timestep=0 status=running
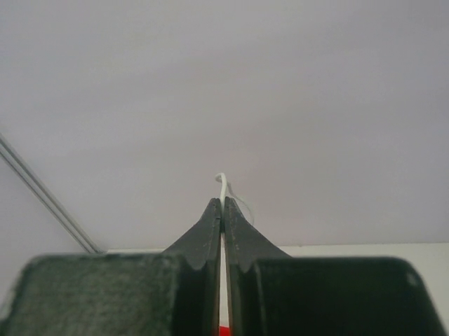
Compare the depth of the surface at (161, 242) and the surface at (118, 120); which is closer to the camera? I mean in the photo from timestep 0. The surface at (118, 120)
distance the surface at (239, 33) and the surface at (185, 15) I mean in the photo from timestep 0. Around 10.2 cm
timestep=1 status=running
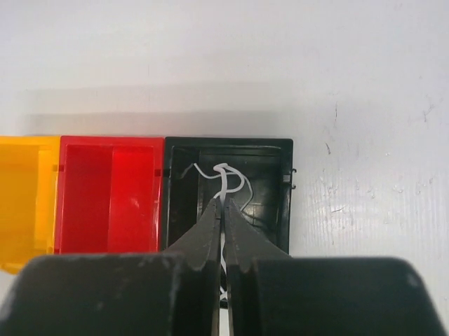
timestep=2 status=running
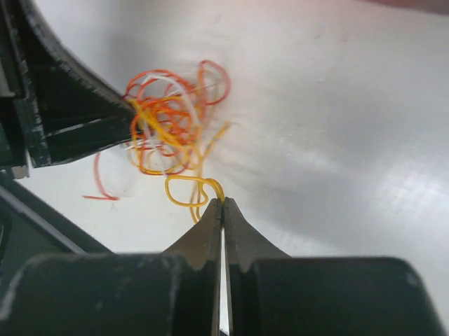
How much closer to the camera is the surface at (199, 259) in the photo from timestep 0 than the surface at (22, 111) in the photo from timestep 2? 7.4 cm
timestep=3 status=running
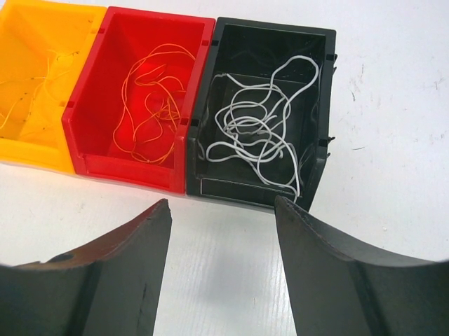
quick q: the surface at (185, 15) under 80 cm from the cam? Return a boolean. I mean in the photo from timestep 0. True
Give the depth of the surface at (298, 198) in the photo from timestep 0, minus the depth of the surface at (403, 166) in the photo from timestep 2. 52.2 cm
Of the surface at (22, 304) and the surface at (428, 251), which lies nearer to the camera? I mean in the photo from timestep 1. The surface at (22, 304)
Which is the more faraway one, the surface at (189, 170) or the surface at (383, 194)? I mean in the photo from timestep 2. The surface at (189, 170)
